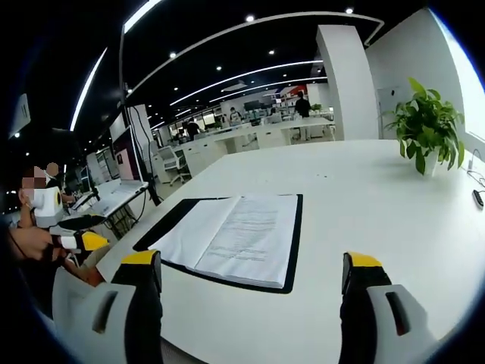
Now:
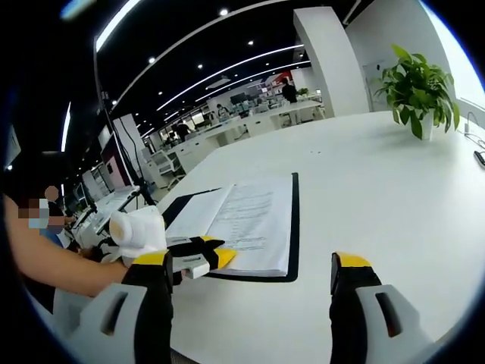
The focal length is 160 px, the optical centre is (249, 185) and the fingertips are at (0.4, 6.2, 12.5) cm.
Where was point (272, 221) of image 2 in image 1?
[275, 237]
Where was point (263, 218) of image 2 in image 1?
[267, 233]
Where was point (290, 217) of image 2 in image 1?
[291, 235]
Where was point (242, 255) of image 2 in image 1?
[244, 264]
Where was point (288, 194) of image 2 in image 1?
[291, 214]
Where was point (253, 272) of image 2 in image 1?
[253, 281]
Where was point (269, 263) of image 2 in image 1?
[268, 275]
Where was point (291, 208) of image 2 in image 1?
[293, 228]
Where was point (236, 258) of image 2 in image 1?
[239, 267]
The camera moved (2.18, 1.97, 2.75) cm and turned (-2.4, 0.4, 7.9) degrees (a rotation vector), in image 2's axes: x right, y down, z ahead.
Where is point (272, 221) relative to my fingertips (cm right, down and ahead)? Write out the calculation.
Match in image 1: (275, 237)
Lens distortion: small
Corrected for the turn = (275, 237) rotated by (2.4, -0.4, -7.9) degrees = (280, 226)
Disparity in x = 280 − 272 = 8 px, too small to triangulate
Depth ≈ 29.7 cm
Right of the camera = (x − centre x) × depth ÷ focal length = (272 − 249) × 29.7 ÷ 160 = 4.3 cm
Down from the camera = (y − centre y) × depth ÷ focal length = (221 − 185) × 29.7 ÷ 160 = 6.7 cm
Offset = (right, down, depth) − fingertips = (4.3, 6.7, 29.7) − (0.4, 6.2, 12.5) = (3.9, 0.5, 17.2) cm
Between the fingers? no
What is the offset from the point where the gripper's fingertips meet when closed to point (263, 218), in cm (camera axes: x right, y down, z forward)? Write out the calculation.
Match in image 1: (267, 233)
Lens distortion: small
Corrected for the turn = (267, 233) rotated by (2.4, -0.4, -7.9) degrees = (272, 223)
Disparity in x = 272 − 263 = 9 px, too small to triangulate
Depth ≈ 31.5 cm
Right of the camera = (x − centre x) × depth ÷ focal length = (263 − 249) × 31.5 ÷ 160 = 2.8 cm
Down from the camera = (y − centre y) × depth ÷ focal length = (218 − 185) × 31.5 ÷ 160 = 6.5 cm
Offset = (right, down, depth) − fingertips = (2.8, 6.5, 31.5) − (0.4, 6.2, 12.5) = (2.4, 0.3, 19.0) cm
Between the fingers? no
